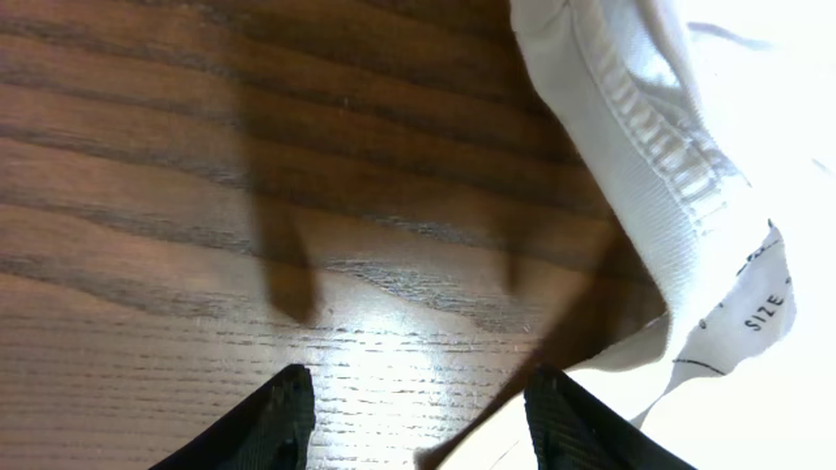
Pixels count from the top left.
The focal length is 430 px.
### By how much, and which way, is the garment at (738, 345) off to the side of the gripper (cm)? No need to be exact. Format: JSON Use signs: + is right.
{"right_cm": 9}

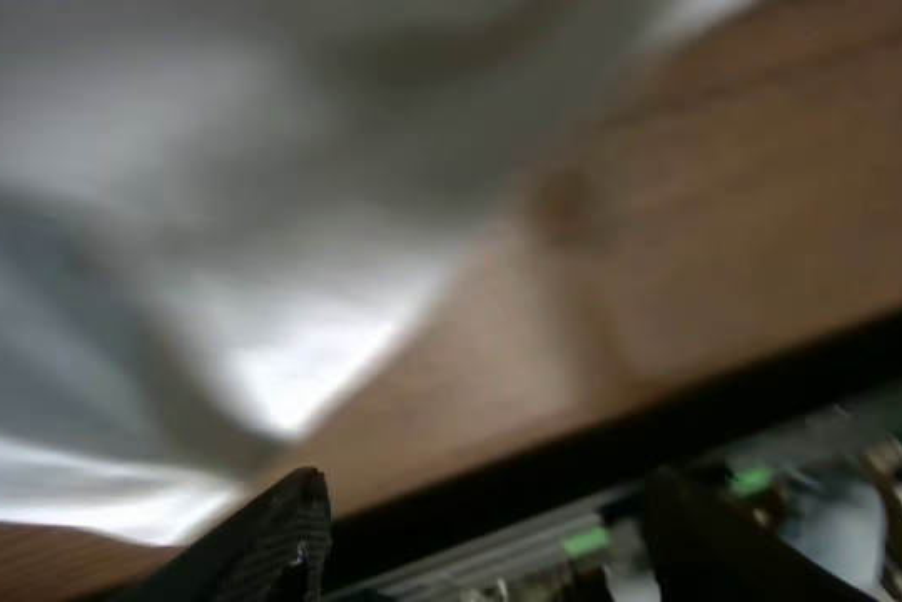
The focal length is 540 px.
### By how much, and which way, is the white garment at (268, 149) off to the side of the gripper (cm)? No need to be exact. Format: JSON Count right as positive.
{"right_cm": -3}

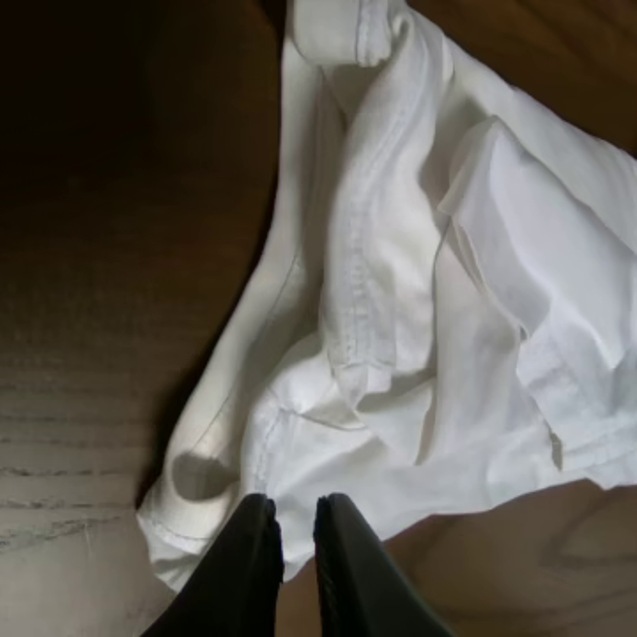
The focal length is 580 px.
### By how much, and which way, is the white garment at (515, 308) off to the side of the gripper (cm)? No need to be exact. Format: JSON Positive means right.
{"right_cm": 7}

